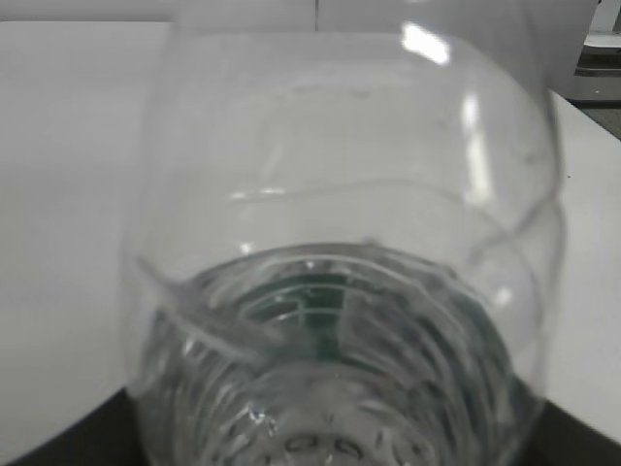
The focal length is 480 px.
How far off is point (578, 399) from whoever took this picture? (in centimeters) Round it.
approximately 16 cm
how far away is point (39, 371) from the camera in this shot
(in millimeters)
approximately 165 mm
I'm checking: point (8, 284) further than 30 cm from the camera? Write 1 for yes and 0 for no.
0
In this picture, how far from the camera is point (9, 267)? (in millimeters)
approximately 205 mm
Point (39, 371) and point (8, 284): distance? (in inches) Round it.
approximately 2 in
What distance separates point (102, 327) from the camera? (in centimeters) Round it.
approximately 18 cm
